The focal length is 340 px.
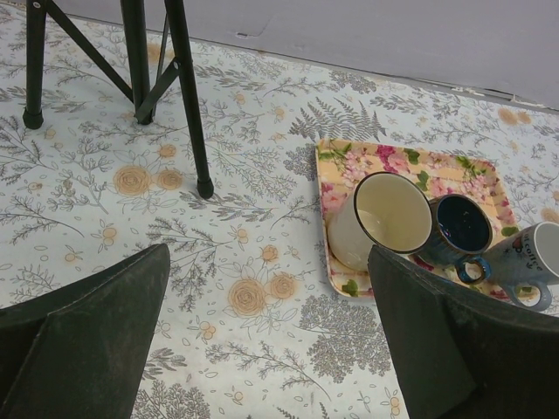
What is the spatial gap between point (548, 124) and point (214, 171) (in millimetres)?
636

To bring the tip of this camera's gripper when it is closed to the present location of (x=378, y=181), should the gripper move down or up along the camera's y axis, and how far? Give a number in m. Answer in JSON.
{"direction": "up", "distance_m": 0.052}

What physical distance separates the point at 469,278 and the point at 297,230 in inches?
8.29

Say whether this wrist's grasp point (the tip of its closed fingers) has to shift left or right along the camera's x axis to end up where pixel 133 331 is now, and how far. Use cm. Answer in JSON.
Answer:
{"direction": "left", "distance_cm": 4.4}

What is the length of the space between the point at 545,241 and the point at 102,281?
0.462 metres

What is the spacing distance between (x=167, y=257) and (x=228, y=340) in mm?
216

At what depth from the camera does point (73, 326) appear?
77mm

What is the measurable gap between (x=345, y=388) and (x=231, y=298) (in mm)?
147

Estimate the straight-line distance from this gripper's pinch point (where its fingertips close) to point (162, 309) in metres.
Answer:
0.227

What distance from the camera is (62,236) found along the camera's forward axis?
34.0 centimetres

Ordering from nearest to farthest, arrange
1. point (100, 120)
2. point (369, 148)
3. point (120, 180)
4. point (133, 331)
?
point (133, 331) → point (120, 180) → point (100, 120) → point (369, 148)

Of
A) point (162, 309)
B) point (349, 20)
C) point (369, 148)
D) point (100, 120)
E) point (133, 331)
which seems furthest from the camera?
point (349, 20)

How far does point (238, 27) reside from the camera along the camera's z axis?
0.513m

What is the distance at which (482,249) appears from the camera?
38.0cm

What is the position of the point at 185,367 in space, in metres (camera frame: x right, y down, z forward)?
(-0.081, 0.144, 0.318)

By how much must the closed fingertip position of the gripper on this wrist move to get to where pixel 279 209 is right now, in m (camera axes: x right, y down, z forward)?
(0.009, -0.021, 0.265)

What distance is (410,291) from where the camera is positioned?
0.107 metres

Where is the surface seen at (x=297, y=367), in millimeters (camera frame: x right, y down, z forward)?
(25, 155, 343)

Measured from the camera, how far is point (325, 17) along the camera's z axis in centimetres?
50.6

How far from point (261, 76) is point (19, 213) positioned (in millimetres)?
352

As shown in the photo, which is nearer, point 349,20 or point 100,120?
point 100,120

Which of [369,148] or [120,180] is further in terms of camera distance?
[369,148]

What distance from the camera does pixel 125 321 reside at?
10.5 cm

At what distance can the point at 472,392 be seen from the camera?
0.243 ft

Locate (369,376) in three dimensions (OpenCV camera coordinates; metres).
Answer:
(0.101, 0.172, 0.356)

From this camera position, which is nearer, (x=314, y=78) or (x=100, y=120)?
(x=100, y=120)

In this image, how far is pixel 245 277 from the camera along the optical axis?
1.210 ft
